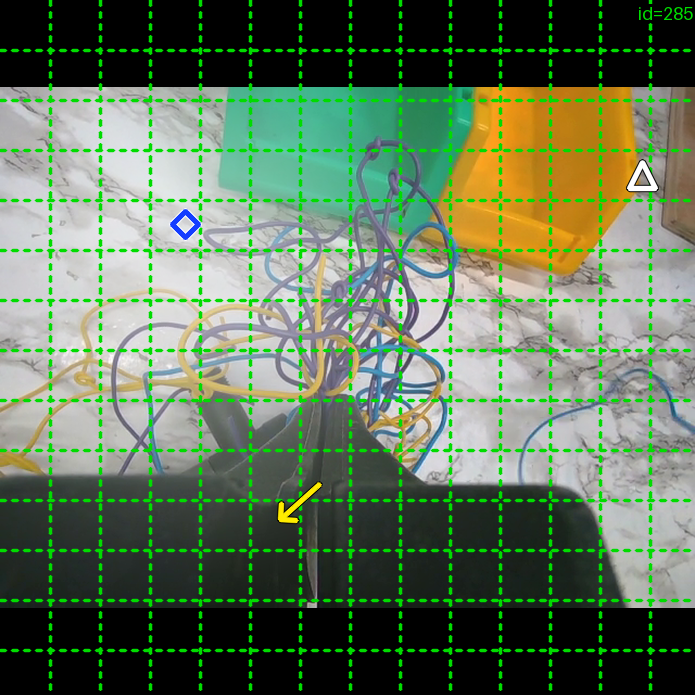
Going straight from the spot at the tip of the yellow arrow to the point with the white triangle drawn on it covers 47.3 cm.
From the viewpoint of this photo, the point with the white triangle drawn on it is 38.6 cm away.
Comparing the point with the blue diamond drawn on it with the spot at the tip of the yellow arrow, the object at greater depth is the point with the blue diamond drawn on it.
